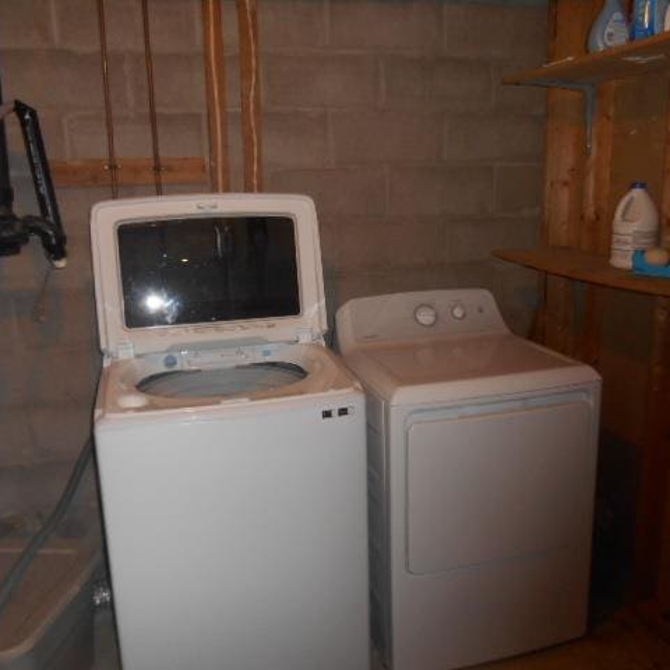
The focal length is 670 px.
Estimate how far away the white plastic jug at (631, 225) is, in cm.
183.3
